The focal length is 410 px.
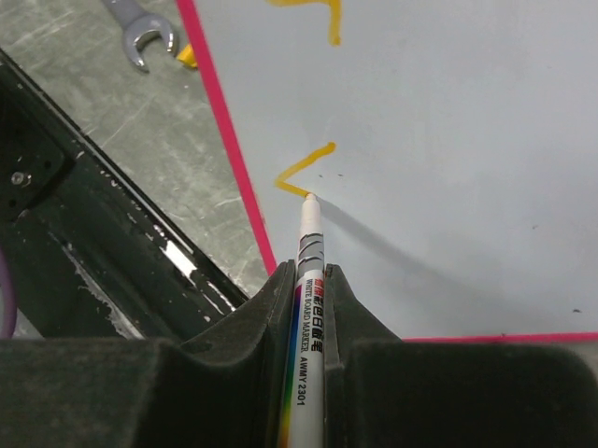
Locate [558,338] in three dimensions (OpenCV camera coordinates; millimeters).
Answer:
(160, 71, 239)

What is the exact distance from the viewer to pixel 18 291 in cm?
31.9

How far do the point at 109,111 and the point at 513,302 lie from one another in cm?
31.9

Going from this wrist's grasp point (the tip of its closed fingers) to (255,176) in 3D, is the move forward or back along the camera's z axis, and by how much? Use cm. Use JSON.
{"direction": "forward", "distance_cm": 3.2}

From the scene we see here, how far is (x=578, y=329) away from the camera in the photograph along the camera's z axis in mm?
218

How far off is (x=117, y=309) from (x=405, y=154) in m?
0.240

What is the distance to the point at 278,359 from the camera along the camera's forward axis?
0.091 metres

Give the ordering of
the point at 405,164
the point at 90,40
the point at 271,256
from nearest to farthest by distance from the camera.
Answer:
the point at 405,164
the point at 271,256
the point at 90,40

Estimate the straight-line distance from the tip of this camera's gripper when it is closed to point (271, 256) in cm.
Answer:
6.3

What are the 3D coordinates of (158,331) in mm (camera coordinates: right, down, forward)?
(-99, 76, 294)

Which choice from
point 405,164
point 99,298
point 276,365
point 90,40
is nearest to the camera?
point 276,365

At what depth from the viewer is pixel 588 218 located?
0.568 ft

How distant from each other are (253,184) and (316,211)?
34mm

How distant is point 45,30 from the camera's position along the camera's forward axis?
35.3cm

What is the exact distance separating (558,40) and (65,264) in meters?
0.335

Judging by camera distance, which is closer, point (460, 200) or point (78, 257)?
point (460, 200)

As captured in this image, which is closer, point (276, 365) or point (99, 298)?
point (276, 365)

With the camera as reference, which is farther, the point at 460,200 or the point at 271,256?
the point at 271,256

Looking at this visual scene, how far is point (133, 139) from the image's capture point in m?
0.322

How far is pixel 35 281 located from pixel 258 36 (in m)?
0.276

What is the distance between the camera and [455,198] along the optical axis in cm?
17.6

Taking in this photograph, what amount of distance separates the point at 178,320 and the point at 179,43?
213 millimetres

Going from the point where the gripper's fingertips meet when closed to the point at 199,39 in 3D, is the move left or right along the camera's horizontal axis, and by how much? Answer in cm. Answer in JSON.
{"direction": "left", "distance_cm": 4.0}

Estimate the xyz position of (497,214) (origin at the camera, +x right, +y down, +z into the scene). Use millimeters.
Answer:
(91, -4, 179)

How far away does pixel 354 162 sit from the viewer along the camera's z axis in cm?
17.2

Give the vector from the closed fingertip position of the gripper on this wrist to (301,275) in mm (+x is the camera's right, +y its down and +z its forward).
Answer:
(-4, -2, -20)

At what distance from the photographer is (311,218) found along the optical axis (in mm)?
162
